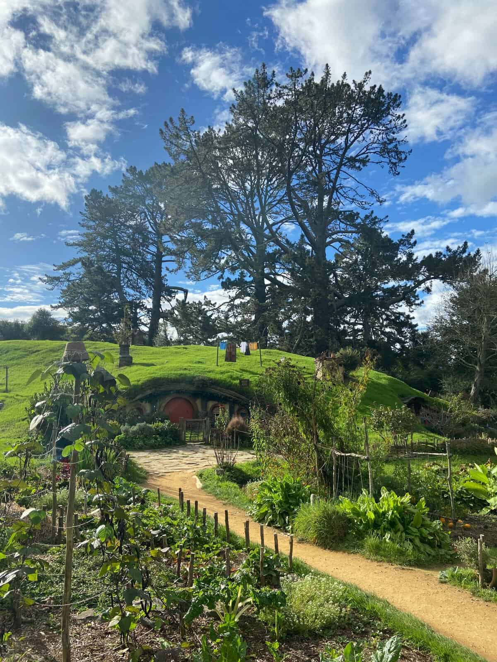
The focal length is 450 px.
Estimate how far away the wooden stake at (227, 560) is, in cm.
451.2
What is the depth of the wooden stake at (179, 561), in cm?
478.1
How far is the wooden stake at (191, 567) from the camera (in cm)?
441.0
